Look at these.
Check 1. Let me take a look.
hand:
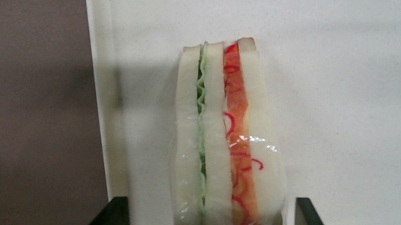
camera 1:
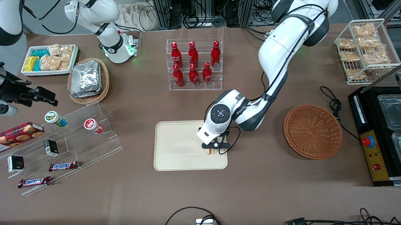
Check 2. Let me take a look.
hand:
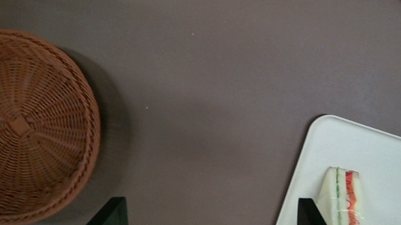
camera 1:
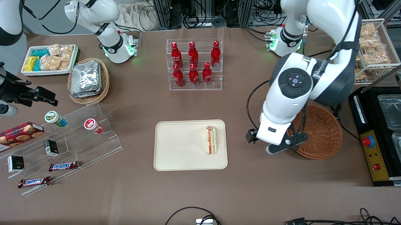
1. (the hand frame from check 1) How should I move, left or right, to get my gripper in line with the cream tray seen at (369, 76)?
Right, no doubt.
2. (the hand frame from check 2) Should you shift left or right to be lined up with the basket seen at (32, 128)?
Hmm, left.
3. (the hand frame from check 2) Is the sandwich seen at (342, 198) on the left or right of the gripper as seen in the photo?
Hmm, right.
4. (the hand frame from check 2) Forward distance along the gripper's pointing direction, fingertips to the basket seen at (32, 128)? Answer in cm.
Looks like 30 cm.
